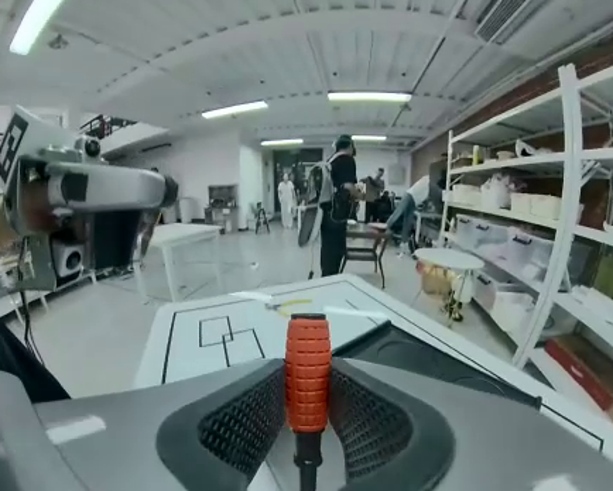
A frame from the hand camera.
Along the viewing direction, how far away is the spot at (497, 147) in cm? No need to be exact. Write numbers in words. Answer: Two hundred ten centimetres.
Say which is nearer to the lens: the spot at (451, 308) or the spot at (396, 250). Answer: The spot at (451, 308).
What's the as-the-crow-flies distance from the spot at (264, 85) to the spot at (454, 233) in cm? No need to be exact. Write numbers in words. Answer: Three hundred sixty-eight centimetres.
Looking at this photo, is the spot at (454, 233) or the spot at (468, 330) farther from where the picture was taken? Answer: The spot at (454, 233).
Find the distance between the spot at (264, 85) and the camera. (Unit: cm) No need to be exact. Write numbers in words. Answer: Three hundred six centimetres.
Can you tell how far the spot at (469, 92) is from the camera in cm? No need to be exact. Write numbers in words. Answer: Two hundred fifty-nine centimetres.
